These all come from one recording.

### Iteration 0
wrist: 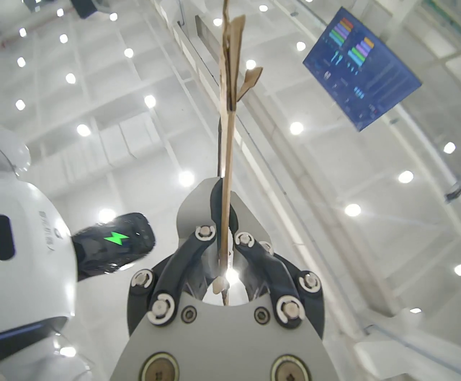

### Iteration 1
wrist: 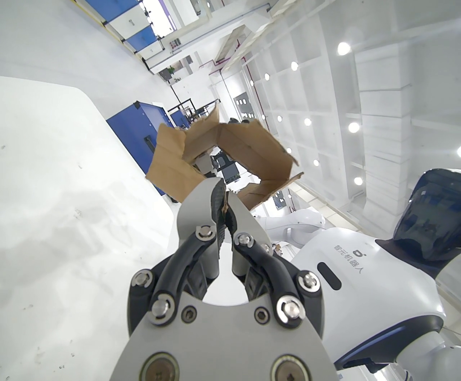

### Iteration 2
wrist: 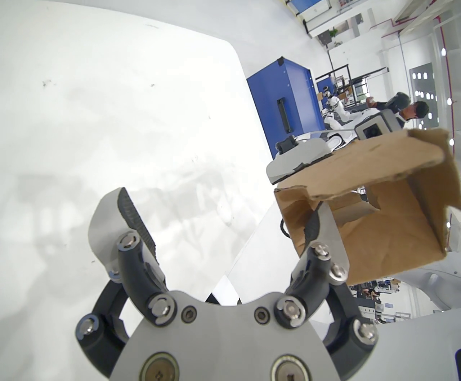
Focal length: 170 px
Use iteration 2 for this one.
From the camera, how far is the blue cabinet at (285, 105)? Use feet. It's about 2.2 feet away.
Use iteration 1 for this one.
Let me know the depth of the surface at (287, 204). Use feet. Its depth is about 22.9 feet.

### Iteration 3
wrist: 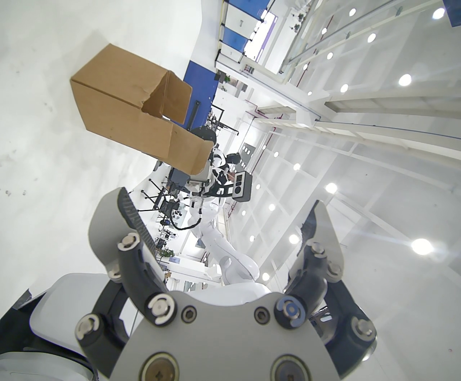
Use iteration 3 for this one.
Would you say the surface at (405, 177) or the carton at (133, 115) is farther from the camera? The surface at (405, 177) is farther.
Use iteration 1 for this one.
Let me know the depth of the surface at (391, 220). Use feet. 14.0 feet from the camera.
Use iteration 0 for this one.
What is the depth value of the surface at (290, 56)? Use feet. The depth is 16.0 feet.
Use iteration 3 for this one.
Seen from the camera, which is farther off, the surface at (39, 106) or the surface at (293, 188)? I think the surface at (293, 188).
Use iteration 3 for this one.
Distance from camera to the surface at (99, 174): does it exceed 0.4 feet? yes
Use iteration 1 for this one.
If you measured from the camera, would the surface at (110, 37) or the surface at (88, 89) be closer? Closer: the surface at (88, 89)
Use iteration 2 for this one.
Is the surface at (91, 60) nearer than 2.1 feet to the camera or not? yes
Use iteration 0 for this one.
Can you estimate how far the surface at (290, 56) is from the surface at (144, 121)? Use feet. Around 15.9 feet, point to point.
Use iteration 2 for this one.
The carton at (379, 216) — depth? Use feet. About 0.3 feet.
